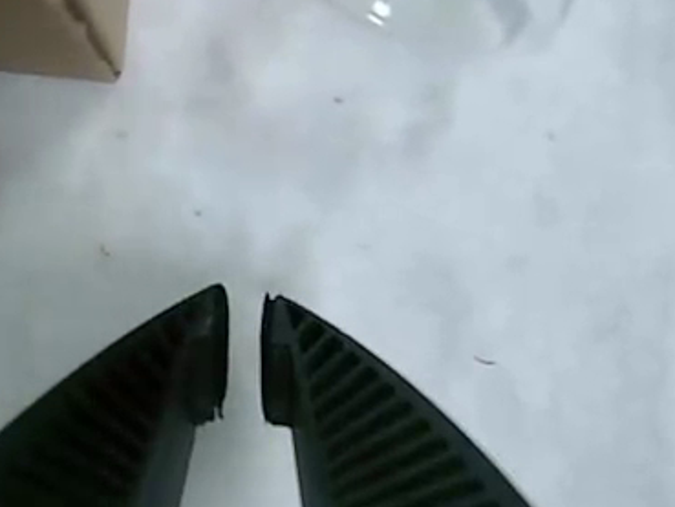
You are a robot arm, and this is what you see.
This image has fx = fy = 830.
Checking: how far is pixel (617, 506) from my camera right now in mm? Roughly is fine.
=> Its depth is about 159 millimetres.
Checking: how far is pixel (388, 227) from my camera right now in mm? Roughly is fine.
=> Its depth is about 156 millimetres.
Checking: how far is pixel (524, 315) from my camera right now in mm? Roughly is fine.
=> Its depth is about 158 millimetres.
Checking: how far is pixel (396, 248) from my camera right now in mm? Roughly is fine.
=> Its depth is about 156 millimetres.
Checking: how far is pixel (381, 392) from my camera right now in mm? Roughly is fine.
=> Its depth is about 113 millimetres.
Checking: how far is pixel (103, 264) from my camera right now in mm? Roughly is fine.
=> Its depth is about 150 millimetres.
How far back from the lens is pixel (324, 456) in mm? Roughly is fine.
=> I'd say 101 millimetres.
how far is pixel (524, 315) from pixel (617, 506) in real life
[mm] Roughly is fine.
=> I get 38 millimetres.
